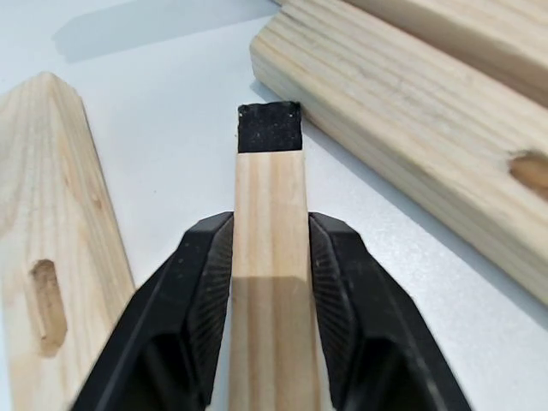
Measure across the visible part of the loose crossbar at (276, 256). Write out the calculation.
True span ~ 2.7 cm
Edges: (233, 256), (309, 256)
Span in the image = 309 - 233 = 76 px
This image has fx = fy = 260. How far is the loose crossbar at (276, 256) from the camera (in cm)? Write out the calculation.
Depth = focal length * true span / span in the image = 260 * 2.7 / 76 = 9.2 cm
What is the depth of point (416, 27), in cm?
10.0
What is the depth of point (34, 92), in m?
0.123
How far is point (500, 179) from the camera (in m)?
0.074
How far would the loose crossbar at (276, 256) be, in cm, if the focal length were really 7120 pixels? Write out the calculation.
Depth = focal length * true span / span in the image = 7120 * 2.7 / 76 = 252.9 cm
